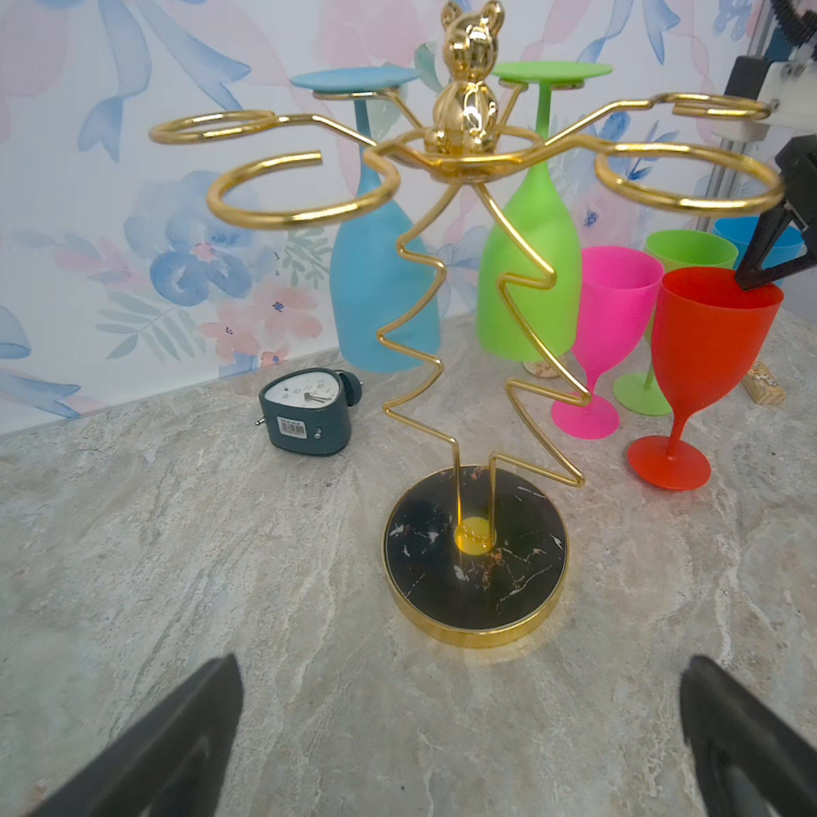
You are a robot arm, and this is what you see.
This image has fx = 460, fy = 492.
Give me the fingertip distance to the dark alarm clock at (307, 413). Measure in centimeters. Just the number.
38.4

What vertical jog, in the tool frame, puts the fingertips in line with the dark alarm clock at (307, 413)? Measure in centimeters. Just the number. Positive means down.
10.7

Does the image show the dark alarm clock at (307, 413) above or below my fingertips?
above

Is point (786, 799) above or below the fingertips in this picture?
below

